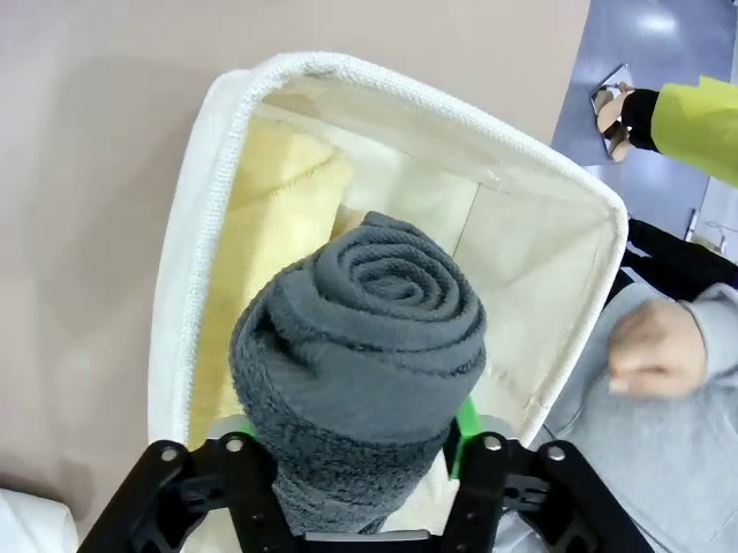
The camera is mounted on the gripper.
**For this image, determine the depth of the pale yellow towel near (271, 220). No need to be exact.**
Approximately 19 cm

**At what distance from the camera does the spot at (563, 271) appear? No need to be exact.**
Approximately 25 cm

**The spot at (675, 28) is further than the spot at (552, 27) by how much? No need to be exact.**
Approximately 110 cm

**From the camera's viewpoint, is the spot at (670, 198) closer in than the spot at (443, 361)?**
No

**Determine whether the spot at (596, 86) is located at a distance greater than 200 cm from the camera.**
No

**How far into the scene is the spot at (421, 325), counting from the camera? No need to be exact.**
Approximately 10 cm

